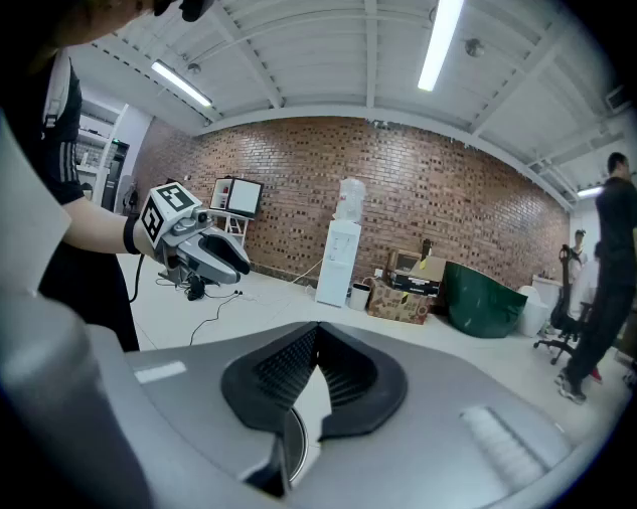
[INFO] nearer the camera, the spot at pixel (248, 324) or the spot at pixel (322, 158): The spot at pixel (248, 324)
[INFO] distance from camera to the spot at pixel (418, 281): 1.29 m
[INFO] distance from the spot at pixel (298, 182) to the spot at pixel (322, 158): 0.46 m
[INFO] the spot at pixel (325, 276) or the spot at pixel (193, 240) nearer camera: The spot at pixel (193, 240)
